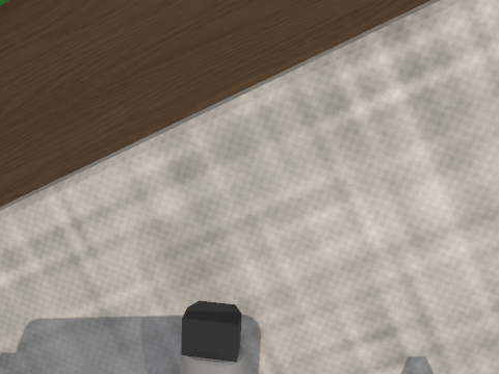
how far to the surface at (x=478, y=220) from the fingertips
Roughly 6.6 centimetres
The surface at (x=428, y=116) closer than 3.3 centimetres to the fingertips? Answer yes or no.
No
